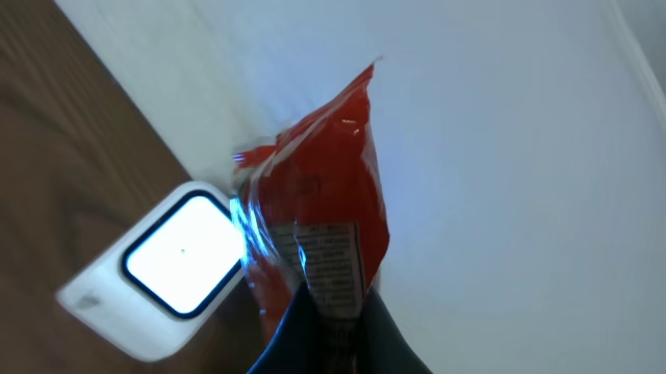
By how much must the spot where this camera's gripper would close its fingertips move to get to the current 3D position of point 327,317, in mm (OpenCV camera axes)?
(0, -5, -19)

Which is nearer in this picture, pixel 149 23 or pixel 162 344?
pixel 162 344

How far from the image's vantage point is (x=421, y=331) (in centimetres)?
33.1

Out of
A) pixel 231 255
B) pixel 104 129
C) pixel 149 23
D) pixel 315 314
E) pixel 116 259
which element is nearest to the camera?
pixel 315 314

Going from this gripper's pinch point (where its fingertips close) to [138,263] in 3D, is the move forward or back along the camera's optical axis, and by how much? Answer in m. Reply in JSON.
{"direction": "forward", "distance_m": 0.143}

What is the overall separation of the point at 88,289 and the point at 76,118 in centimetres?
16.2

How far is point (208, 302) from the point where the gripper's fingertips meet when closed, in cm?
19.1

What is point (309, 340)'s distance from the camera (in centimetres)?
6.6

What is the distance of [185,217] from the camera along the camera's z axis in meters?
0.260

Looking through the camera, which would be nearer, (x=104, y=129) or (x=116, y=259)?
(x=116, y=259)

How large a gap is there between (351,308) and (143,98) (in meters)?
0.339

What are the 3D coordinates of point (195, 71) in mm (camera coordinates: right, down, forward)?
(-121, -103, 301)

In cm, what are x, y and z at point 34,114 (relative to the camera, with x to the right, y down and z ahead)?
(-25.0, -6.0, 28.3)

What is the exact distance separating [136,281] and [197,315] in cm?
4.9

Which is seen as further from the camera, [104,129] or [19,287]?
[104,129]

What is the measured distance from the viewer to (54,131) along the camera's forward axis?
0.288 meters

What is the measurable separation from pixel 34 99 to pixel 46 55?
0.048m

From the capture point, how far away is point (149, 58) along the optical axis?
30.8 cm

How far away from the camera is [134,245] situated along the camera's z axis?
0.782 ft

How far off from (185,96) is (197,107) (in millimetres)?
14

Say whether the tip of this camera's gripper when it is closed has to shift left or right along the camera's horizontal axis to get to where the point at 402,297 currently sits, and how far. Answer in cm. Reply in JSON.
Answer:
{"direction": "right", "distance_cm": 7.0}

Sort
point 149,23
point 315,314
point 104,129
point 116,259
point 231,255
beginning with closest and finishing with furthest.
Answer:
point 315,314, point 116,259, point 231,255, point 149,23, point 104,129

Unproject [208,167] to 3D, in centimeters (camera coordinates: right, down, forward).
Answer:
(-12.3, -1.8, 34.4)

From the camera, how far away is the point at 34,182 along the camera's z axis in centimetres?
26.7

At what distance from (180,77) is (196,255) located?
0.164 m

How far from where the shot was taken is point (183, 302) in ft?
0.808

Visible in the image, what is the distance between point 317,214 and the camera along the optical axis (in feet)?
0.255
